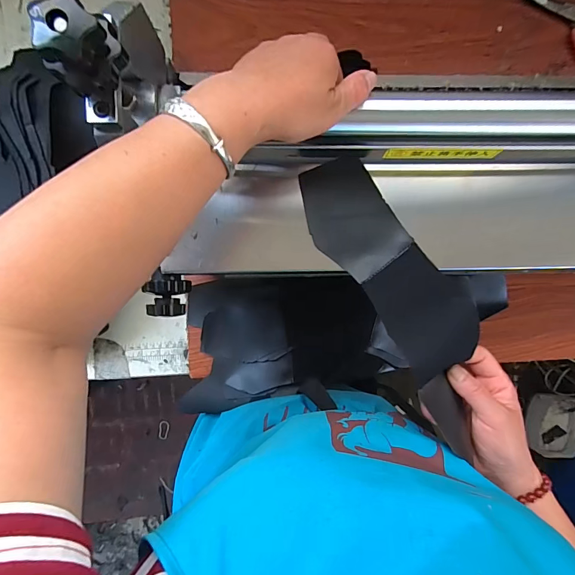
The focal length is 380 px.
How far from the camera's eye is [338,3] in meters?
0.559

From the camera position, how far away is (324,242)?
36.2 centimetres

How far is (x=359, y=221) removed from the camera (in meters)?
0.360

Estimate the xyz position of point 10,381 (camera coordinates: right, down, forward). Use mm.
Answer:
(-122, 42, 172)

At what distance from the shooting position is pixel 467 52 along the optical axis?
1.858 feet

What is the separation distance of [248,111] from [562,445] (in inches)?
57.35

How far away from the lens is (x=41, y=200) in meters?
0.203

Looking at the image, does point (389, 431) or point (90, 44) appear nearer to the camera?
point (90, 44)

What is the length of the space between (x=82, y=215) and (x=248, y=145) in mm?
114

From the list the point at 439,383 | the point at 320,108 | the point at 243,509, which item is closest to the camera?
the point at 243,509

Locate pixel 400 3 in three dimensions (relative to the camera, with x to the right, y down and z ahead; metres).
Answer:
(0.161, -0.399, 0.561)

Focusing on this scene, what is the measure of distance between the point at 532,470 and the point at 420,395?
0.129 metres

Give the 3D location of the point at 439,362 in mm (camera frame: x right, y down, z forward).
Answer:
(132, 66, 318)

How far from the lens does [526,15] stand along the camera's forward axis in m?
0.556

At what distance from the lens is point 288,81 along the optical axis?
269 millimetres

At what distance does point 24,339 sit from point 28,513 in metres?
0.079

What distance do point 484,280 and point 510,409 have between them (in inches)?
9.96

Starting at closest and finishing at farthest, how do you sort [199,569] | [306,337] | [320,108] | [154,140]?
[199,569], [154,140], [320,108], [306,337]

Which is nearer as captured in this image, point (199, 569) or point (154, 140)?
point (199, 569)

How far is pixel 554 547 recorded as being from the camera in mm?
195

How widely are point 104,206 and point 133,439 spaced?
1.228 metres

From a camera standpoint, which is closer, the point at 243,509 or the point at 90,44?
the point at 243,509

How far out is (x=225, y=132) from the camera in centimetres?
25.0
